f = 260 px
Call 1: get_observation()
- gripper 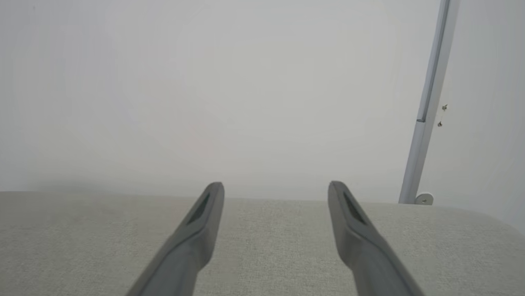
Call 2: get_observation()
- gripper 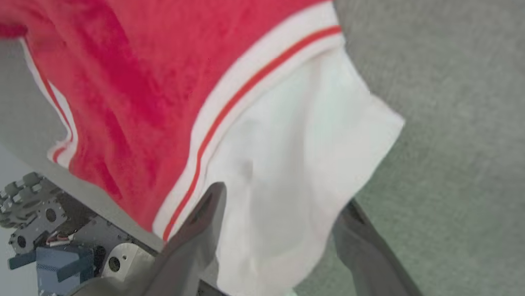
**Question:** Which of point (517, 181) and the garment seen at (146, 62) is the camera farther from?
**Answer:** the garment seen at (146, 62)

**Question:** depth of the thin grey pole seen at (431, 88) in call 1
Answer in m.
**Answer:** 0.533m

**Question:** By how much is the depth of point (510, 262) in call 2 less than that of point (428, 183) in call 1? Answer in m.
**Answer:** 0.511m

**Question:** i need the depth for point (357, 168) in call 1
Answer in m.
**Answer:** 0.579m

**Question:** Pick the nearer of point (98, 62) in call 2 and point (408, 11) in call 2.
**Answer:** point (408, 11) in call 2

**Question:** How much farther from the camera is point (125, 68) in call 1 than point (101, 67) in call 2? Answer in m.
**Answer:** 0.380m

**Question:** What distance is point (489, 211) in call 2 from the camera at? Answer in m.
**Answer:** 0.115m

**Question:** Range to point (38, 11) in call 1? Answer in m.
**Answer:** 0.505m

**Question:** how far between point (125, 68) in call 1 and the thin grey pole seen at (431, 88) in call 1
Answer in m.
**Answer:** 0.644m

